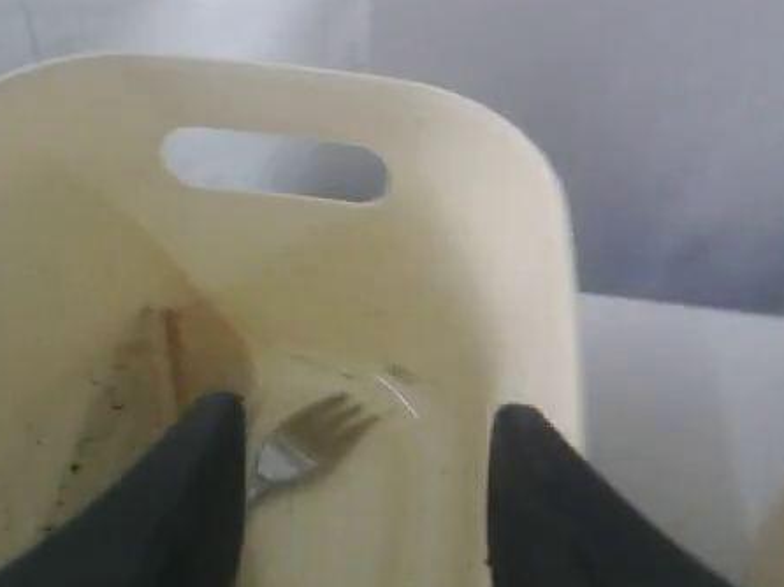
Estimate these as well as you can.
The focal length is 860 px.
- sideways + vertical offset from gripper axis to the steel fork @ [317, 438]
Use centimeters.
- left by 1.9 cm / down by 12.6 cm
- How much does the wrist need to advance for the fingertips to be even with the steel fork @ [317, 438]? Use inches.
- 7.9 in
